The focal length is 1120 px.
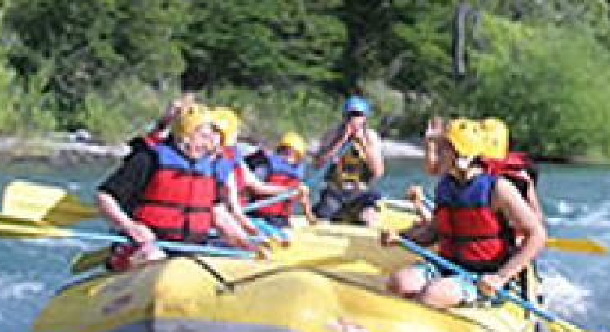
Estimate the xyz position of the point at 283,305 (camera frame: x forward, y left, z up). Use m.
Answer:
(4.90, 0.08, -0.59)

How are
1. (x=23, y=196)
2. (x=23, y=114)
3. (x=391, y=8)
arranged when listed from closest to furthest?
(x=23, y=196)
(x=23, y=114)
(x=391, y=8)

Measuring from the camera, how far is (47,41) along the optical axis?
107 feet

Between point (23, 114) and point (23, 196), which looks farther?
point (23, 114)

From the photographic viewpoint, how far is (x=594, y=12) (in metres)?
41.9

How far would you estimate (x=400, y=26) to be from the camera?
38.6 m

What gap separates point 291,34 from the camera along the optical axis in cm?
3845

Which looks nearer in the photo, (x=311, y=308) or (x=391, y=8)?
(x=311, y=308)

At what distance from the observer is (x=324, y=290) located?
4997mm

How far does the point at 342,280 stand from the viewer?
5126 millimetres

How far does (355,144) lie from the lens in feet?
27.9

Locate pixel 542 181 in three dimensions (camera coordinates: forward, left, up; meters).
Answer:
(24.42, -5.21, -0.37)

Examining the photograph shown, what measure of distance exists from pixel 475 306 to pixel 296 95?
3179 centimetres

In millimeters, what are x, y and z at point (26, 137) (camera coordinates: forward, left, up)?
(27413, 6390, 706)

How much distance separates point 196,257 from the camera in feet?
17.3

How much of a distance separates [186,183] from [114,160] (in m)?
21.3

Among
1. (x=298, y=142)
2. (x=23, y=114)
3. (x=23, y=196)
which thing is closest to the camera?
(x=23, y=196)

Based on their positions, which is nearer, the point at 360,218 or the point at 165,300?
the point at 165,300

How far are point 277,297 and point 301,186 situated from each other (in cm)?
310

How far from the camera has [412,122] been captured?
123 ft

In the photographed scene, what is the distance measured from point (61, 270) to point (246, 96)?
24776mm

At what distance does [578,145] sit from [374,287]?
28.8 meters

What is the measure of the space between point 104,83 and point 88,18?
183 centimetres
